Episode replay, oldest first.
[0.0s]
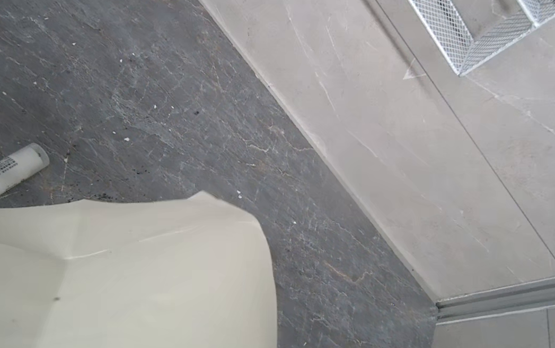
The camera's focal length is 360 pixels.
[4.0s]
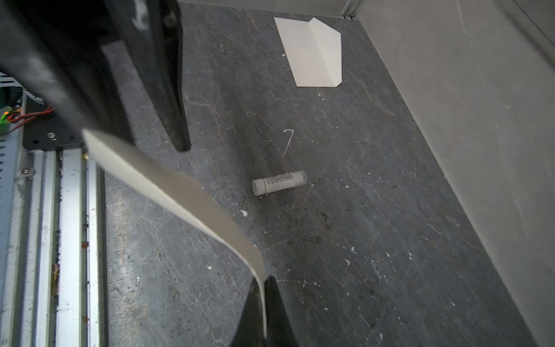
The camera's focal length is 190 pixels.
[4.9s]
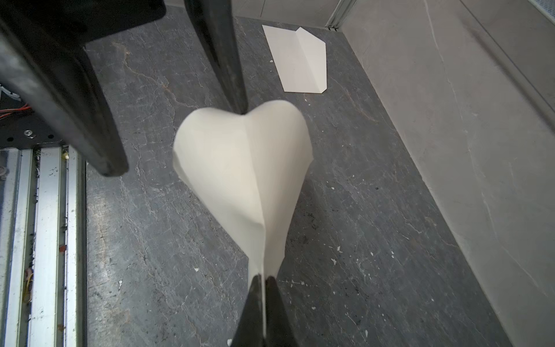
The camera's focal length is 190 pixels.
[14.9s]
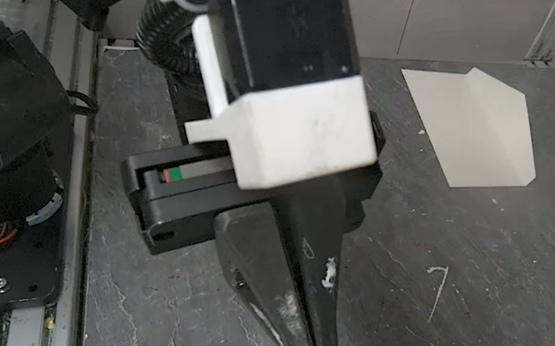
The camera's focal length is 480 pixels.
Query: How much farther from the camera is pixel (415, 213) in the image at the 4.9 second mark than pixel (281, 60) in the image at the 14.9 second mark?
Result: 345mm.
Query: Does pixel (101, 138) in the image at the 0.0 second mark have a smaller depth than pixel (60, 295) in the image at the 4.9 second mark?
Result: No.
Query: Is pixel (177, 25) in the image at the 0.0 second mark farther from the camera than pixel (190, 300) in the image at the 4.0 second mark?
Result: Yes.
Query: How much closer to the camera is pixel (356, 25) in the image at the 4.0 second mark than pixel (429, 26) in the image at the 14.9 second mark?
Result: 166mm.
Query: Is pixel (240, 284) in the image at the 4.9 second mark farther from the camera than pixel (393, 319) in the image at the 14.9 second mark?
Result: No.
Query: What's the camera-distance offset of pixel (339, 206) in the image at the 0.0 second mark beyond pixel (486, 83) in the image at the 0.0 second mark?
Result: Around 128mm.
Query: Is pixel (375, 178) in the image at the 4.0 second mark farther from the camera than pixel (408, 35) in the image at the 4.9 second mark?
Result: No.
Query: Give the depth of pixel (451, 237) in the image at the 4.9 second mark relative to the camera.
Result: Around 467mm.
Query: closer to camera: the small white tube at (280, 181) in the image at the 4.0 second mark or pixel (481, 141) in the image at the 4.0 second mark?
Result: The small white tube at (280, 181) in the image at the 4.0 second mark.
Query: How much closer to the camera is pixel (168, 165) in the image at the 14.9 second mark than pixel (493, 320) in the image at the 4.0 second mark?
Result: 191mm.
